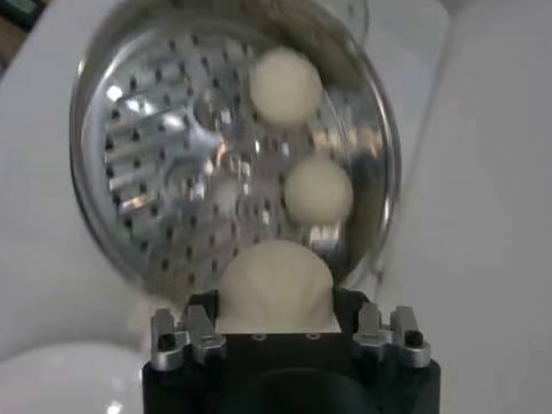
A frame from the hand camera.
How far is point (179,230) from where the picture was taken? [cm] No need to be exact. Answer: approx. 34 cm
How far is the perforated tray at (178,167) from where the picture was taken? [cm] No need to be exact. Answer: approx. 35 cm
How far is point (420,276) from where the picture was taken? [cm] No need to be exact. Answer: approx. 59 cm
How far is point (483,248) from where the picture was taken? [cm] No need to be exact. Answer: approx. 53 cm
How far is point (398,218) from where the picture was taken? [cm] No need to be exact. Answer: approx. 68 cm
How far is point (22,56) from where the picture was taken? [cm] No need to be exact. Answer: approx. 43 cm
